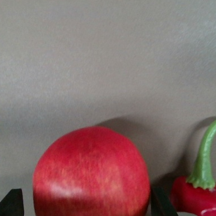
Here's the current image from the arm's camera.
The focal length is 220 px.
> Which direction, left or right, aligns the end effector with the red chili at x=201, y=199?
right
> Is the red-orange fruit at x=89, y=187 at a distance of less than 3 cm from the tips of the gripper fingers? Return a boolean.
false
